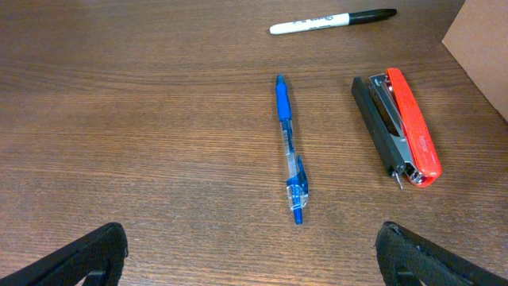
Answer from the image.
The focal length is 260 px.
In a top-bottom mirrored copy of this photo, which side shows the stapler, right or left?
Right
If you push the stapler sideways from its right side, as seen from the camera, does it move away from the gripper or toward the gripper?
Toward the gripper
